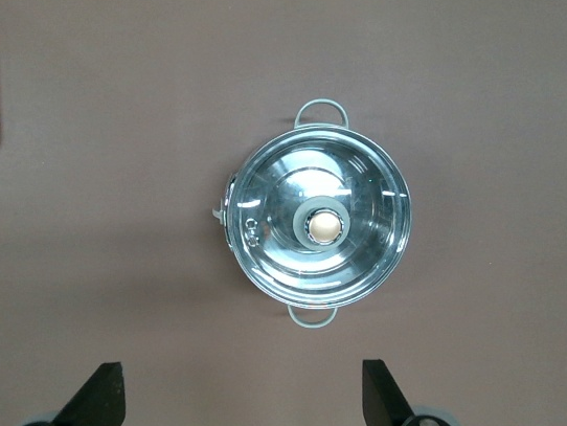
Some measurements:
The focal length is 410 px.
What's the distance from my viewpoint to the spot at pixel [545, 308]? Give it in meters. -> 0.705 meters
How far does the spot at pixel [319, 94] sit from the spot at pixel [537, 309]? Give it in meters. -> 0.523 meters
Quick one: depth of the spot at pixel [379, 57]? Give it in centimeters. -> 63.8 centimeters
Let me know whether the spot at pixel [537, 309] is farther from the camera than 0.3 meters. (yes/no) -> yes
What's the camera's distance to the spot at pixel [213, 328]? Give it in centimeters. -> 68.1 centimeters
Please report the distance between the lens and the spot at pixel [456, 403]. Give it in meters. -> 0.720 meters
